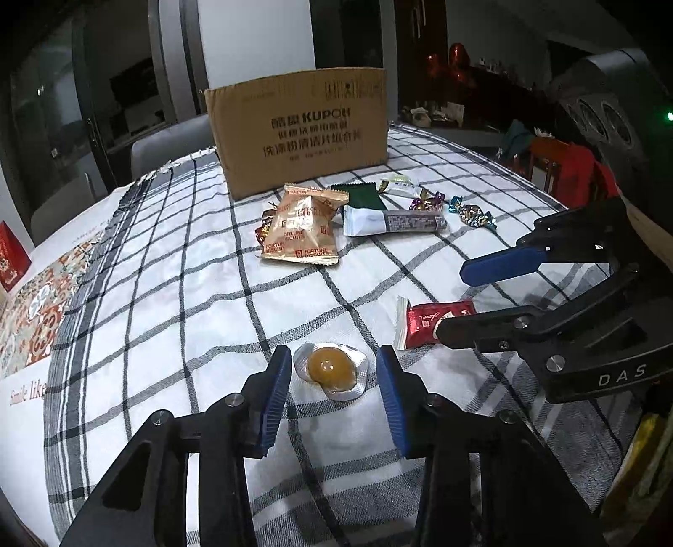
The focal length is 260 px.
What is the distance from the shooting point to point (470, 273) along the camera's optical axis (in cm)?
14.9

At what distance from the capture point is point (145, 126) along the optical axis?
2218mm

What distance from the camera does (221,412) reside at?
70mm

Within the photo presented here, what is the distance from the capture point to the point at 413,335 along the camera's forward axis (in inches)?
5.56

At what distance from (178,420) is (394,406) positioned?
75mm

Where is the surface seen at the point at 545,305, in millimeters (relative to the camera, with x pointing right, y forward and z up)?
(172, 158, -16)

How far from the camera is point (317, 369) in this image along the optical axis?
0.130 meters

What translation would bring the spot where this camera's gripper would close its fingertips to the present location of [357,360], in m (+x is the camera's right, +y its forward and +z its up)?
(0.014, 0.012, -0.008)

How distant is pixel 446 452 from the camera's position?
0.173 ft

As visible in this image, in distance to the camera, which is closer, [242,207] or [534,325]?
[534,325]

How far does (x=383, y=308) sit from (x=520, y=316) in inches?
3.80

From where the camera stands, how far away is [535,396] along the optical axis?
0.370ft

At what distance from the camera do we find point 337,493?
0.311ft

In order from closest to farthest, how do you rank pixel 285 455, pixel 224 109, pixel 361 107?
pixel 285 455 → pixel 224 109 → pixel 361 107

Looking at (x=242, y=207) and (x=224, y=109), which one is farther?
(x=242, y=207)

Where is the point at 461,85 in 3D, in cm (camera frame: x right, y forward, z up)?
(136.7, 188.0, 214.3)

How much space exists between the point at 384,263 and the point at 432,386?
105 mm

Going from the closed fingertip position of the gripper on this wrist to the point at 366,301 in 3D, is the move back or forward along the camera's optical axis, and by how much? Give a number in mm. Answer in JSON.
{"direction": "forward", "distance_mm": 46}

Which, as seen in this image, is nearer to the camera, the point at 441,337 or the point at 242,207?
the point at 441,337

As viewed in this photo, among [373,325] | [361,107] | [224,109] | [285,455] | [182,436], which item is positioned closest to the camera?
[182,436]

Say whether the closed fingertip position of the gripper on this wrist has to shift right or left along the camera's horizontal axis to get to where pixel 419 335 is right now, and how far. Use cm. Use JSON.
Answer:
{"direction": "right", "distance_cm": 5.0}

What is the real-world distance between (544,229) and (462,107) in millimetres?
2780

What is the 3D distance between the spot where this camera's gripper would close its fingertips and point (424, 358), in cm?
5.6

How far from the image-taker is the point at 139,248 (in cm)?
25.7

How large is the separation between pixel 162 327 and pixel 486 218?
1.021ft

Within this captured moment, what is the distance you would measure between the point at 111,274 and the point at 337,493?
324 mm

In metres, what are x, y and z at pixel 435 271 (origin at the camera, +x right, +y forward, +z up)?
(0.081, 0.193, 0.011)
